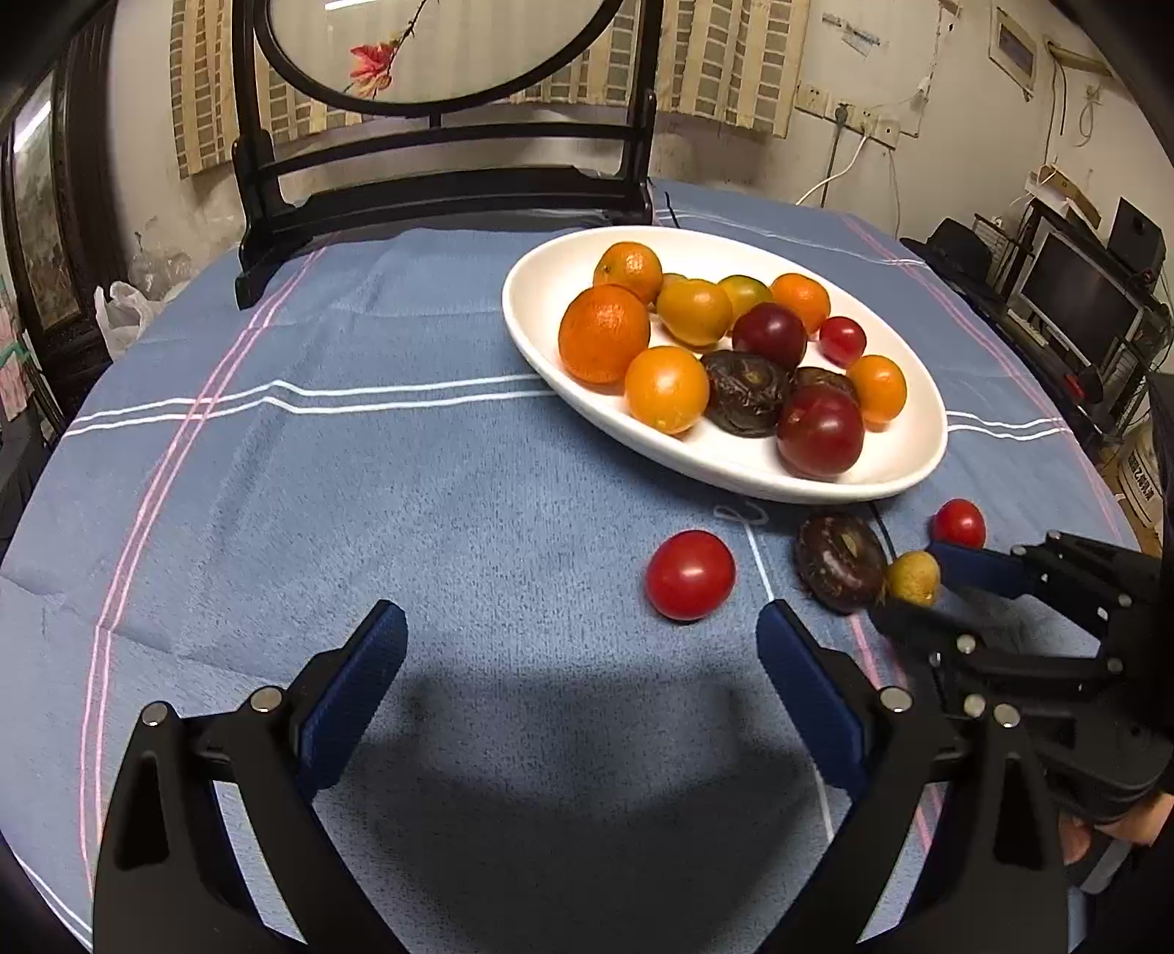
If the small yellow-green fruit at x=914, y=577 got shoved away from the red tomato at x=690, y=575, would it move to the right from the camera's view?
yes
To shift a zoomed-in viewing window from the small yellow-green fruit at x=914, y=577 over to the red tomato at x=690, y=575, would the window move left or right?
left
